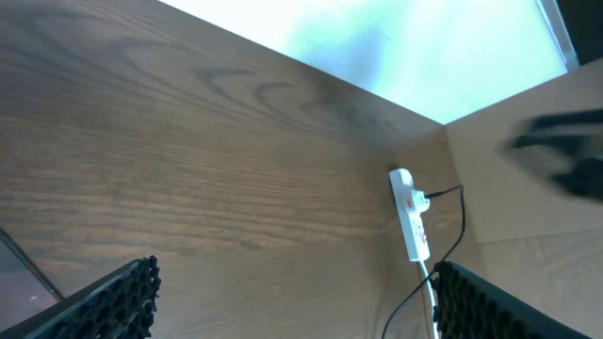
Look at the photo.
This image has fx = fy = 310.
1. Is the phone still farther away than 2.2 inches along the line the tool tip is pointing? Yes or no?
Yes
2. How far do I need to slide sideways to line up with the phone?
Left 9 inches
